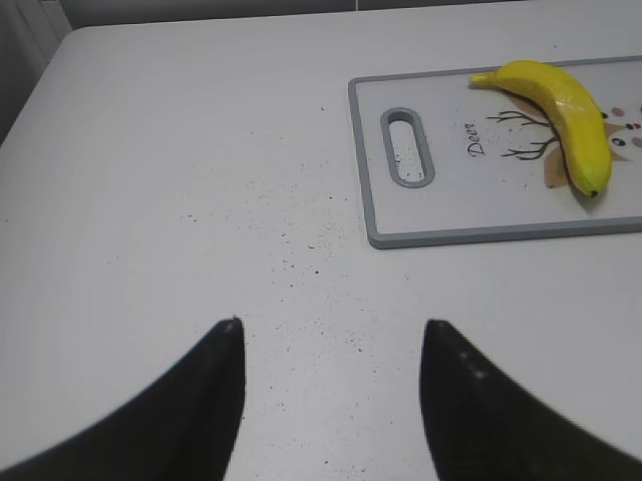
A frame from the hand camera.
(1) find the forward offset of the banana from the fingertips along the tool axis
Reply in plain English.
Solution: About 36.0cm, forward only.
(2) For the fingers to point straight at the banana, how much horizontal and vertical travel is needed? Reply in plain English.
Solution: Shift 21.1cm right and 2.4cm up.
